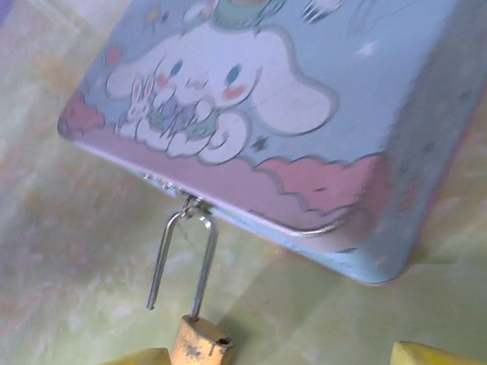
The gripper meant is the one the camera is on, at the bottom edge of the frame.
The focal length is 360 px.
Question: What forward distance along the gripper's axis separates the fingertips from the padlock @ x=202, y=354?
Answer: approximately 5.4cm

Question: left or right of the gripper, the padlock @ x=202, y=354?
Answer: left

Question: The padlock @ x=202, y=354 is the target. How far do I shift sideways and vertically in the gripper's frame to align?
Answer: left by 3.4cm / down by 5.1cm

